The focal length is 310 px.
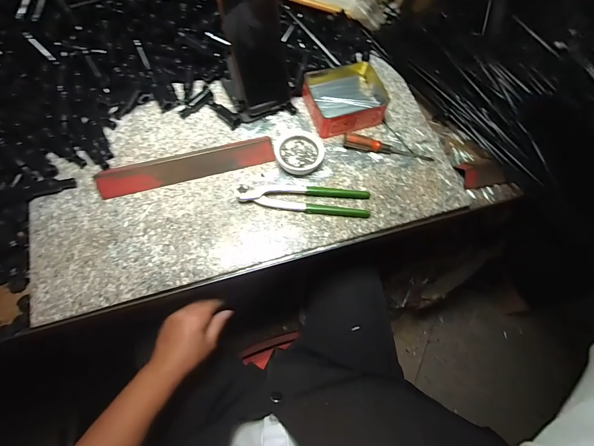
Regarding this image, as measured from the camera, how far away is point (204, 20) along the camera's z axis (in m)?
0.510

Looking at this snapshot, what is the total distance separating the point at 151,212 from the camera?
461mm

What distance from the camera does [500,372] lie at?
3.893 feet

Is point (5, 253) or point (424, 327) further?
point (424, 327)

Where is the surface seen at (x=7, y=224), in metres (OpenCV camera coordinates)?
(-0.411, 0.003, 0.447)

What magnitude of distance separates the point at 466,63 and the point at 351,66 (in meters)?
0.203

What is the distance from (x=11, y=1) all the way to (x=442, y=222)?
1.005 metres

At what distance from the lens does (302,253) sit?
453 millimetres

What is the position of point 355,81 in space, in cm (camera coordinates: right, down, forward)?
(10.7, -26.0, 57.9)

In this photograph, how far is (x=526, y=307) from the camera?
46.04 inches

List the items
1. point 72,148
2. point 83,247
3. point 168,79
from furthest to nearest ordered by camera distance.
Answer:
1. point 168,79
2. point 72,148
3. point 83,247

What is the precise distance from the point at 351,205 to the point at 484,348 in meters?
1.083

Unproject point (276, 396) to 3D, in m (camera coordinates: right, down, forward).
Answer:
(-0.021, 0.181, 0.330)

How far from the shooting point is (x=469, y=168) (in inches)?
20.53

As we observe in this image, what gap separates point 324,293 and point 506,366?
105.0cm

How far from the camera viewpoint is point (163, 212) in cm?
46.3

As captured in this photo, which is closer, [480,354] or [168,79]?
[168,79]

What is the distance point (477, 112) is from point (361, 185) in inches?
10.08

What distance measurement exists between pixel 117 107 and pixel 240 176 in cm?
23.4

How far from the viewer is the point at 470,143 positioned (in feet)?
1.882

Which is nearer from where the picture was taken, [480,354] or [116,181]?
[116,181]

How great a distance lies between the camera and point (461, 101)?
0.556 m

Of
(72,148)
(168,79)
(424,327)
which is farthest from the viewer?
(424,327)
